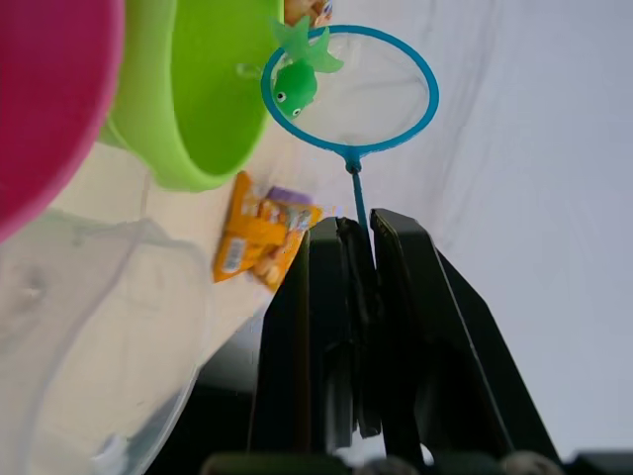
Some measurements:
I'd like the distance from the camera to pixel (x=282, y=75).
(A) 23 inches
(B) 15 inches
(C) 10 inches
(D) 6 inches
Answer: (D) 6 inches
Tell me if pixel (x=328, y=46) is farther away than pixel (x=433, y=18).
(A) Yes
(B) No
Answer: (B) No
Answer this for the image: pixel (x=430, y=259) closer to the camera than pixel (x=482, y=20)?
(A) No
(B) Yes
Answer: (B) Yes
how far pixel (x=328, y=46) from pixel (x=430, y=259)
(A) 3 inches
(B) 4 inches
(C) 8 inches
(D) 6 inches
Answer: (D) 6 inches
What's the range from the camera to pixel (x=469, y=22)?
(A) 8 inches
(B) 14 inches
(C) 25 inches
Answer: (C) 25 inches
